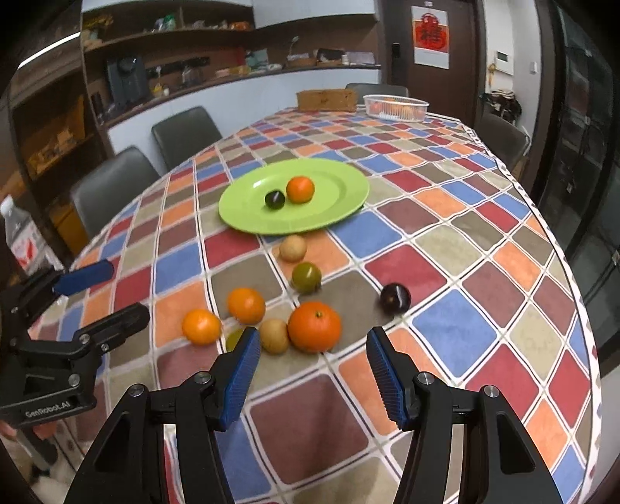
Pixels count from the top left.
[request] Between the spot at (317,170) and the spot at (452,303), how far is it, in inches? Tell me briefly.
[reply] About 11.8 inches apart.
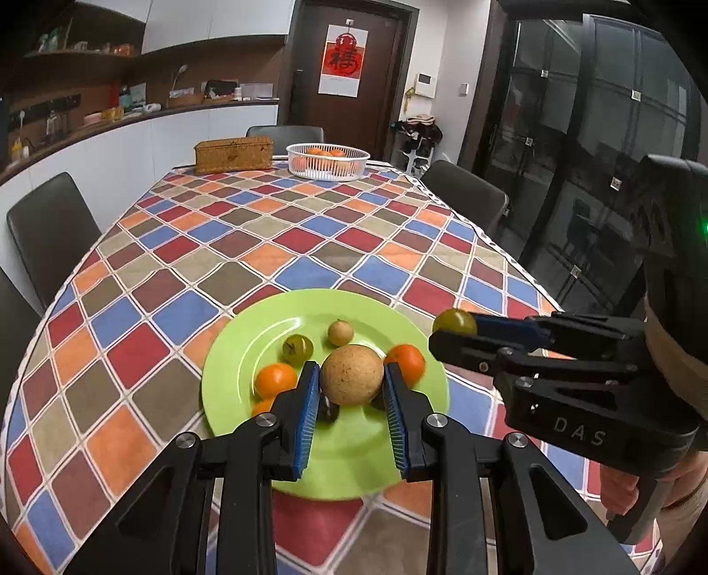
[request] Between the spot at (412,520) and the spot at (509,225), how far is it, in inches? Tell me briefly.
[reply] About 69.0 inches apart.
